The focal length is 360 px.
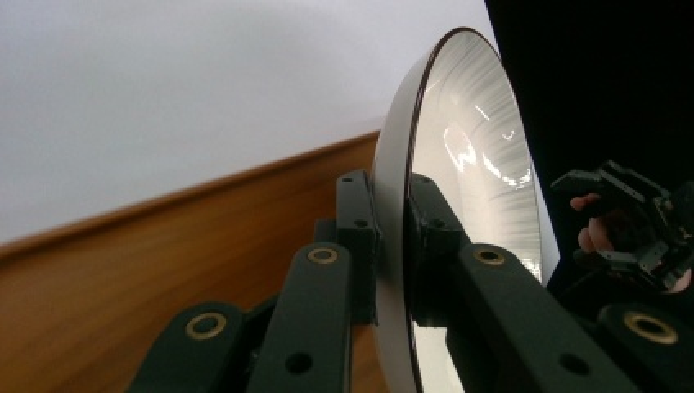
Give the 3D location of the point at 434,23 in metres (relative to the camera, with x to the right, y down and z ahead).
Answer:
(0.089, -0.177, 0.362)

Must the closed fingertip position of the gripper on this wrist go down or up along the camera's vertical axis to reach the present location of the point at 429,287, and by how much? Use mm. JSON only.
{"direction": "down", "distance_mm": 19}

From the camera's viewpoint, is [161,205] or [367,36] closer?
[161,205]

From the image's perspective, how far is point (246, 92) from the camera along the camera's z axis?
18.2 centimetres

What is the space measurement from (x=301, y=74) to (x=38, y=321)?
16.8 cm

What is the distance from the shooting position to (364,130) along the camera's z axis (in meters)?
0.249

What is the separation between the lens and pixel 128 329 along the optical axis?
124 mm

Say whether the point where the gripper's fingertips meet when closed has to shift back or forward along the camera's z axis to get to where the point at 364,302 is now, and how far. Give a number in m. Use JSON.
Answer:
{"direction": "back", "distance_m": 0.031}

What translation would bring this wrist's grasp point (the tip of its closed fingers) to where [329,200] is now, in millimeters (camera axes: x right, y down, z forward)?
(-20, 0, 96)

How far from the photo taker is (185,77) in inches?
6.28

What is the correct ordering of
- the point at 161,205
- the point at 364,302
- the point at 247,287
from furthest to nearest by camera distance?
the point at 247,287
the point at 161,205
the point at 364,302

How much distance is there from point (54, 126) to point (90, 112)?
0.013 m

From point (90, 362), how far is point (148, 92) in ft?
0.336

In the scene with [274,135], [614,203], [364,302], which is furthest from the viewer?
[614,203]

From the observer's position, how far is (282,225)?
17.9cm

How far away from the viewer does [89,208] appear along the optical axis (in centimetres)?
12.5

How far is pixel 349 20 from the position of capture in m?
0.258

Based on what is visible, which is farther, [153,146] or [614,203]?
[614,203]

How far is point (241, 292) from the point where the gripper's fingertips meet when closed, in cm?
8.3

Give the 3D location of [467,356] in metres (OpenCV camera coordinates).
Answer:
(0.024, 0.032, 0.071)

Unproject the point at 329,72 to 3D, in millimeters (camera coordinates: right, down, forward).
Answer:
(-11, -81, 232)

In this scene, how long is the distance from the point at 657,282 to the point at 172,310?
1.214 feet

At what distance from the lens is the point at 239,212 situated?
0.536ft

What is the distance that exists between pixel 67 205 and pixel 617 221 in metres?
0.440

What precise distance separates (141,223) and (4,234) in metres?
0.037

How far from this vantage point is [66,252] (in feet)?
0.377

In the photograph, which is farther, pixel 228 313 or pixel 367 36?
pixel 367 36
